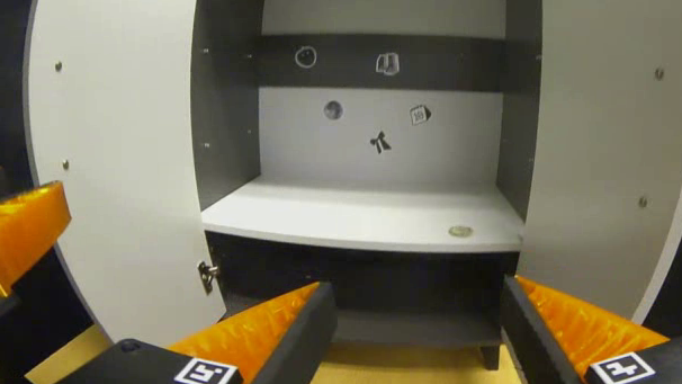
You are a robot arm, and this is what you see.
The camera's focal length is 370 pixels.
point-to-point distance the shoe cabinet at 369,50–the point at 483,100 (cm):
25.7
Distance (the point at 188,232, the point at 164,193) (cm):
8.6
the point at 386,354 observed depth (cm):
63.1
camera proximity the point at 629,271 vs the shoe cabinet at 369,50:
point at 629,271
how much farther the point at 356,136 is than the point at 164,193 (cm):
29.7
